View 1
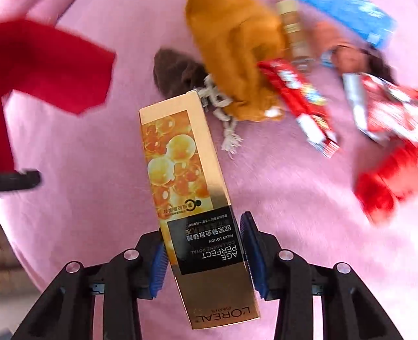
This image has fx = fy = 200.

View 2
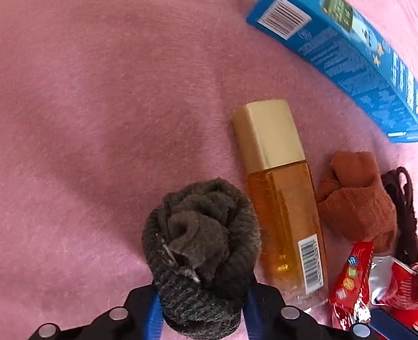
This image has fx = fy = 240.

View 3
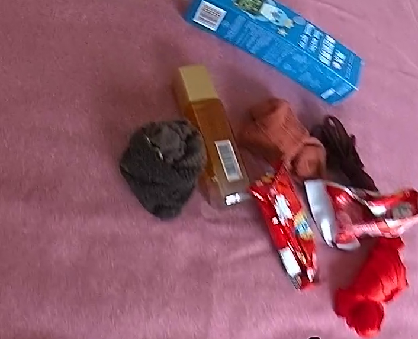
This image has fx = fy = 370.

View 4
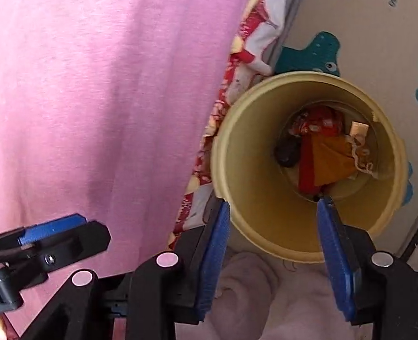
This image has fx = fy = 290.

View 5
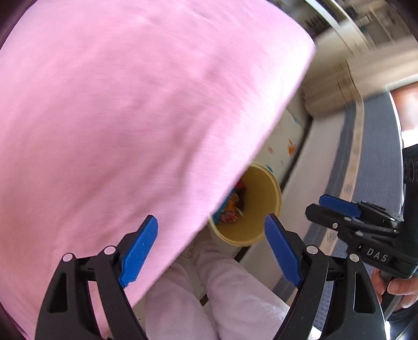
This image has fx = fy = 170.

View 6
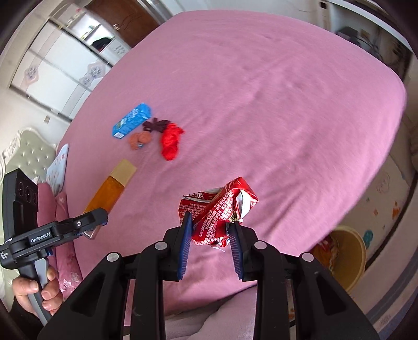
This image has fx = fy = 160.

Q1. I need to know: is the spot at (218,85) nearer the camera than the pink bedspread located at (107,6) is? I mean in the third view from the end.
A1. No.

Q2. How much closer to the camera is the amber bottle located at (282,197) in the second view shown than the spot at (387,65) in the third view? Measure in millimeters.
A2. 334 millimetres.

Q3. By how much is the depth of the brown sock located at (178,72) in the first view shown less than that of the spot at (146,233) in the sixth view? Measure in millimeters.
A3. 202 millimetres.

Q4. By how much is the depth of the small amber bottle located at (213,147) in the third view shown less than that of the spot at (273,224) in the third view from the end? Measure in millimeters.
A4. 214 millimetres.

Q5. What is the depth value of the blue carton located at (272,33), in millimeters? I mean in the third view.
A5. 319 millimetres.

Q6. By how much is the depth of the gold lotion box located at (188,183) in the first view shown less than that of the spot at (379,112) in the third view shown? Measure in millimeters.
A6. 303 millimetres.

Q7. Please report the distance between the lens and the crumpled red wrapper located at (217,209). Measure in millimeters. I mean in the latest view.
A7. 120 millimetres.

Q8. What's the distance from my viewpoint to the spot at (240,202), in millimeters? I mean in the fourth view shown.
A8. 476 millimetres.

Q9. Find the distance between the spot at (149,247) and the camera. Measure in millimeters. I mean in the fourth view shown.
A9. 467 millimetres.

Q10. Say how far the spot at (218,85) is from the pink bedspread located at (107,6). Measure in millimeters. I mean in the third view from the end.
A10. 192 millimetres.

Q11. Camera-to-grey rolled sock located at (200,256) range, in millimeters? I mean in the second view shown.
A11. 81 millimetres.

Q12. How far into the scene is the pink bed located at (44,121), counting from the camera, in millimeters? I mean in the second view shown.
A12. 104 millimetres.

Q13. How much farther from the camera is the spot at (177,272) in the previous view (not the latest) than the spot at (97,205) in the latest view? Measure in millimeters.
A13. 307 millimetres.

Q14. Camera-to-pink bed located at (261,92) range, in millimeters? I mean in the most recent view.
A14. 336 millimetres.

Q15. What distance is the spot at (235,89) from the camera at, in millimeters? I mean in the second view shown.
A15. 136 millimetres.

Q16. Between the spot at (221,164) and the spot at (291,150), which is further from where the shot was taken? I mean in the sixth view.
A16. The spot at (221,164).

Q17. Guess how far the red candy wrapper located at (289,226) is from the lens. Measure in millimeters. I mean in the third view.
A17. 276 millimetres.

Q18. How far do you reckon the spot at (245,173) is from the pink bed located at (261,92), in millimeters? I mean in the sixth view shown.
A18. 209 millimetres.

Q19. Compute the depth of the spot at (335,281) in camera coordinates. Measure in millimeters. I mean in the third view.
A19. 304 millimetres.

